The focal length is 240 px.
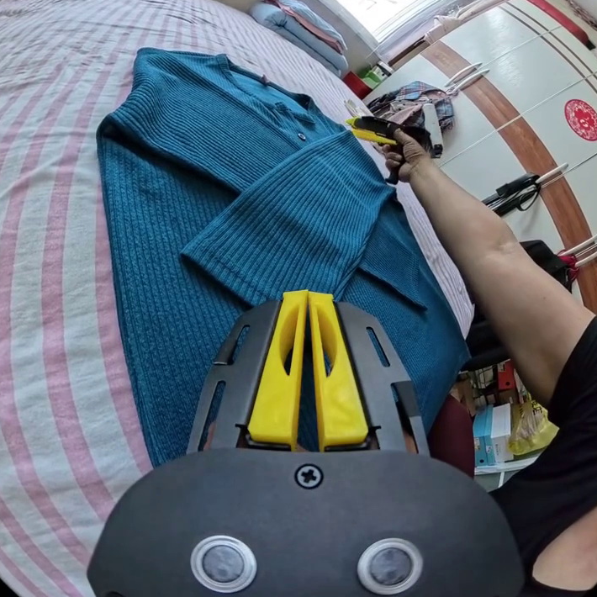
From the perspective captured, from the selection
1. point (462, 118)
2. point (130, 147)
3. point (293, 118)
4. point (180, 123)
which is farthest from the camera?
point (462, 118)

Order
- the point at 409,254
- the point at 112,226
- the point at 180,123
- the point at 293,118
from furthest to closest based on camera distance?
the point at 409,254 > the point at 293,118 > the point at 180,123 > the point at 112,226

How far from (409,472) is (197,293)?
0.187 meters

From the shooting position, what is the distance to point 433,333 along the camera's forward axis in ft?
1.517

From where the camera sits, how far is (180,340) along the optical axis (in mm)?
162

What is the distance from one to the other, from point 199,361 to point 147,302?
0.192ft

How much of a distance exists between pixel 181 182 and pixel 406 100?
2.560m

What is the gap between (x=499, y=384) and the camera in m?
2.064

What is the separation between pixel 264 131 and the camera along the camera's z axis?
1.109 feet

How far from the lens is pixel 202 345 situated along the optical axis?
17.4cm

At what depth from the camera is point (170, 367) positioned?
148 millimetres

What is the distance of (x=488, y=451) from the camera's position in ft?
5.413

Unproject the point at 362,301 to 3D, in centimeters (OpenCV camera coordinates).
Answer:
(9.4, 0.4, 33.8)

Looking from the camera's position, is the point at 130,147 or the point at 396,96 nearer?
the point at 130,147

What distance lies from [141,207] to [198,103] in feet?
0.736

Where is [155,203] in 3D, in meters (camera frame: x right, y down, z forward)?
(-0.135, -0.089, 0.188)

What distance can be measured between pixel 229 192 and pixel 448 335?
57.5cm

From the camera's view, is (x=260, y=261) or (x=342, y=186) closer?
(x=260, y=261)

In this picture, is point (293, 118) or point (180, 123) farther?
point (293, 118)

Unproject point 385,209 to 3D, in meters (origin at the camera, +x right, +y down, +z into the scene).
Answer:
(0.225, -0.229, 0.561)

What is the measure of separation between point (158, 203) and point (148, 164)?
0.172 ft

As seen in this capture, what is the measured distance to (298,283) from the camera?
262 mm

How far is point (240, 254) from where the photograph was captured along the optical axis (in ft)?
0.741
